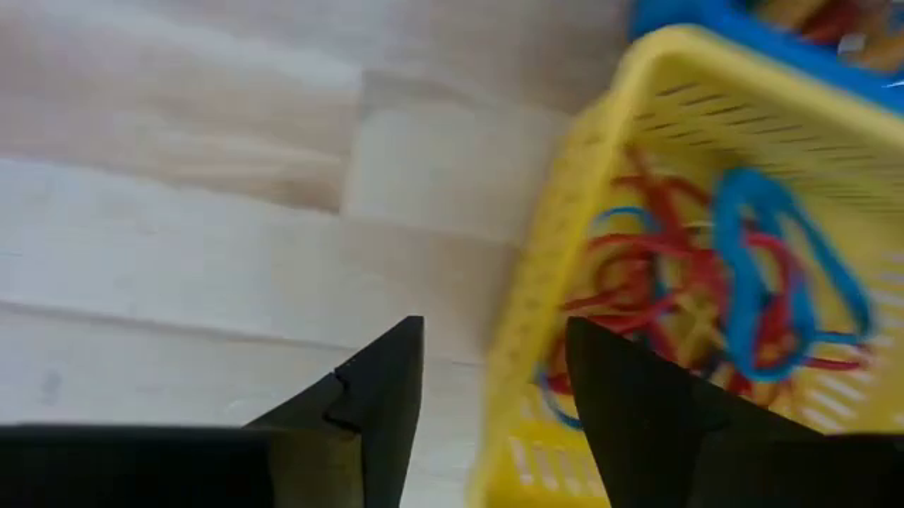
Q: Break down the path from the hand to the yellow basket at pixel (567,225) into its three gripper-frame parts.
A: right: 13 mm / up: 28 mm / back: 3 mm
